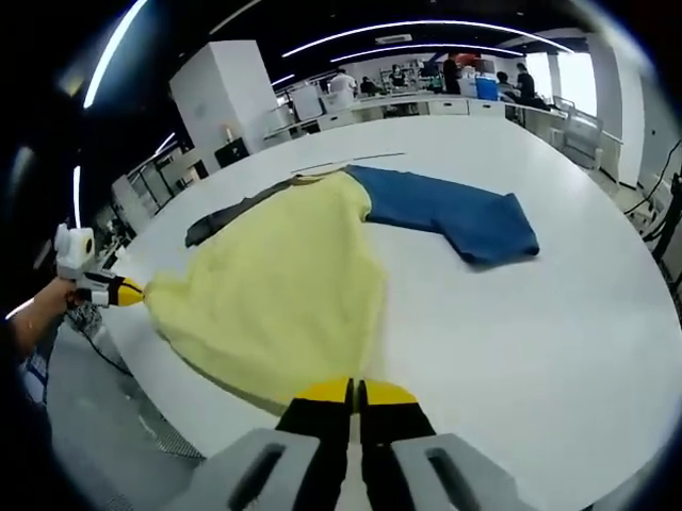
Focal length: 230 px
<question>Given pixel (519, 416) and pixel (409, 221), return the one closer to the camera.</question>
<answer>pixel (519, 416)</answer>
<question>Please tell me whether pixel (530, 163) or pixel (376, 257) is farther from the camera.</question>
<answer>pixel (530, 163)</answer>
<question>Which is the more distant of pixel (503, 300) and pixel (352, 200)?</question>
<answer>pixel (352, 200)</answer>
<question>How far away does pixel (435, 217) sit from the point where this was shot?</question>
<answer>around 242 millimetres</answer>
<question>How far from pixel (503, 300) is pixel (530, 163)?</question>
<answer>around 375 millimetres</answer>
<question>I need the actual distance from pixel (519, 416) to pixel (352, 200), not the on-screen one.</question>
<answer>around 295 millimetres</answer>
